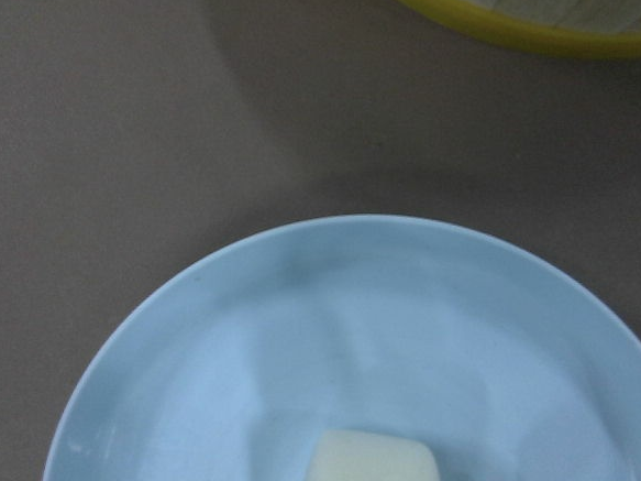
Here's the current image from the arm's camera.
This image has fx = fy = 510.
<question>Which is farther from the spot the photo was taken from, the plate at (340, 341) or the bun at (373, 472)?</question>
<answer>The plate.</answer>
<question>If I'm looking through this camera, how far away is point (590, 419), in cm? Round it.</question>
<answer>15 centimetres.</answer>
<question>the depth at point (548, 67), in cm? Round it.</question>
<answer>16 centimetres.</answer>
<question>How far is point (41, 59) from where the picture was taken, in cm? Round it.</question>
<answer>16 centimetres.</answer>
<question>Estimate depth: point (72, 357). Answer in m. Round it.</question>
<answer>0.16 metres.</answer>
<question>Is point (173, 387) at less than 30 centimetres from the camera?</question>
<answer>Yes.</answer>
